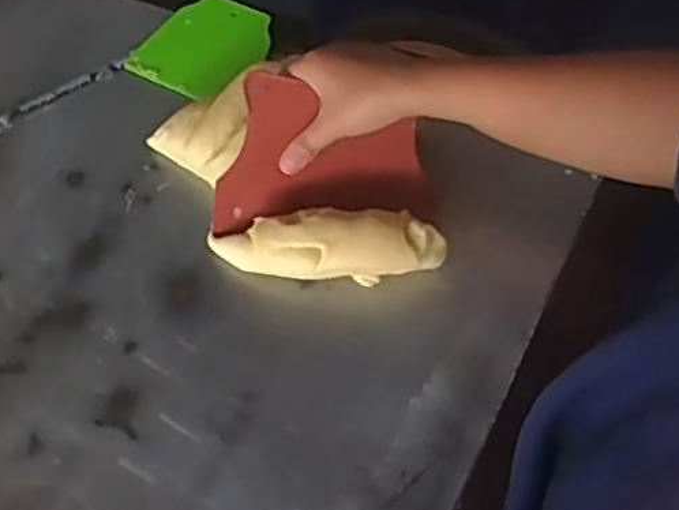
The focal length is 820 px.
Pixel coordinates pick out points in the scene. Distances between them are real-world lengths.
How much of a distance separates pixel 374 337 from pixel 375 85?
0.180 metres

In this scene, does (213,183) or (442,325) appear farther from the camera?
(213,183)

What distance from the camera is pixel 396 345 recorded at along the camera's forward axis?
1.903ft

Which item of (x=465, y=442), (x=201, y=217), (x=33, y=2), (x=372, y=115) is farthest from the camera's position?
(x=33, y=2)

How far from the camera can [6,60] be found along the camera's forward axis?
0.865 metres

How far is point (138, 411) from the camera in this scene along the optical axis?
0.583 meters

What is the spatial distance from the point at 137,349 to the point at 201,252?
0.088 metres

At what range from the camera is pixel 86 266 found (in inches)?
25.26

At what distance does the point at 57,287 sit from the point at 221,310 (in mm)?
138

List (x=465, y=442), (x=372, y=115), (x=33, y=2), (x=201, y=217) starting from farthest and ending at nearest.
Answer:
(x=33, y=2)
(x=201, y=217)
(x=372, y=115)
(x=465, y=442)

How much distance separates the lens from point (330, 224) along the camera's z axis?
596 mm

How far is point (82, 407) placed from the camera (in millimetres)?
588

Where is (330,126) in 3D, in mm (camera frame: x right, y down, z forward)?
(-7, -96, 607)

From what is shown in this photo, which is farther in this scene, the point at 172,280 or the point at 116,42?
the point at 116,42

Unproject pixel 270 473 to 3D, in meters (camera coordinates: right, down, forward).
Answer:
(-0.047, 0.148, 0.552)

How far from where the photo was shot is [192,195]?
0.667 m

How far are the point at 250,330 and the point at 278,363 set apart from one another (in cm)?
3.4

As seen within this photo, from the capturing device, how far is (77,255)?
2.122 ft

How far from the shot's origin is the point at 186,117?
67.7 cm

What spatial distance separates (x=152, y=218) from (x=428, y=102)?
0.242m

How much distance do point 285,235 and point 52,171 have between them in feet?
0.754

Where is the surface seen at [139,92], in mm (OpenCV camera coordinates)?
(-180, -147, 731)

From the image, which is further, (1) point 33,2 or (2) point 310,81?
(1) point 33,2
